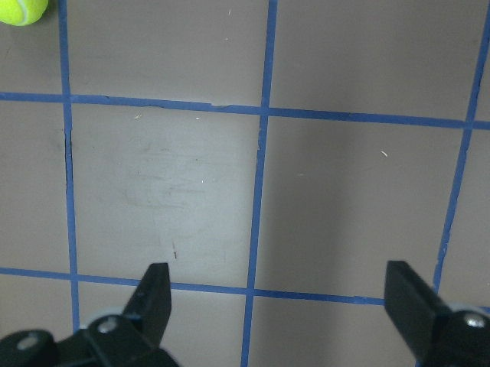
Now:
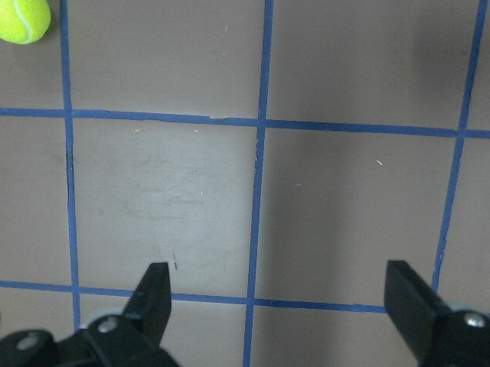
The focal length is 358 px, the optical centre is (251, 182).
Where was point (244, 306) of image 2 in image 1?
[244, 296]
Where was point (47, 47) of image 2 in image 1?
[45, 29]
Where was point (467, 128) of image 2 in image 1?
[475, 119]
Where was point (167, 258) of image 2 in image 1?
[167, 248]
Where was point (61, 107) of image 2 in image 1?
[60, 92]
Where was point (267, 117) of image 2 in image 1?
[270, 105]
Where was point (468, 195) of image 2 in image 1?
[474, 188]
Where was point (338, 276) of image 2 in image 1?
[339, 268]
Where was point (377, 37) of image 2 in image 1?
[385, 24]
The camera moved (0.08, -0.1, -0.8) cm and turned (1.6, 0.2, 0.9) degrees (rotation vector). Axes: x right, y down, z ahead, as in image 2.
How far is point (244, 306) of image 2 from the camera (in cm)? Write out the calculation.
Same point in image 1: (244, 296)
Lens distortion: small
Without the rotation = (244, 296) rotated by (-1.6, -0.2, -0.9) degrees = (245, 307)
Disparity in x = 245 - 244 = 1 px, too small to triangulate
Estimated depth ≈ 48.6 cm
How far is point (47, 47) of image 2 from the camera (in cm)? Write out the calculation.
Same point in image 1: (45, 29)
Lens distortion: small
Without the rotation = (45, 29) rotated by (-1.6, -0.2, -0.9) degrees = (43, 44)
Disparity in x = 43 - 47 = -4 px, too small to triangulate
Estimated depth ≈ 42.8 cm
